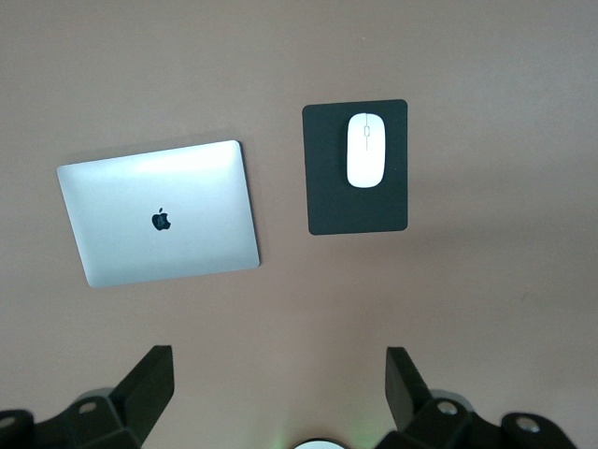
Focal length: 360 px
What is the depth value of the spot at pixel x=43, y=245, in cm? I'd estimate 62.1 cm.
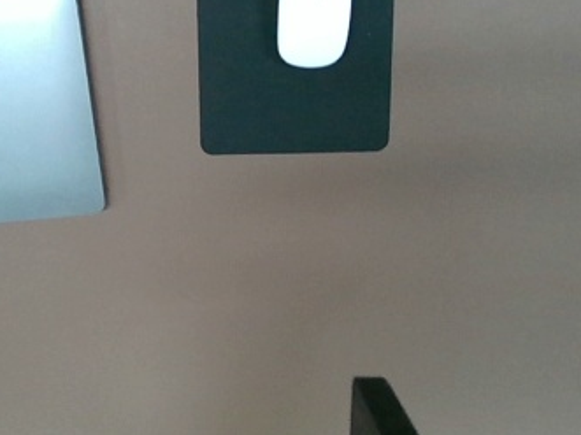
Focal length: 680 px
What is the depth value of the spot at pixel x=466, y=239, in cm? I'd estimate 65.1 cm.
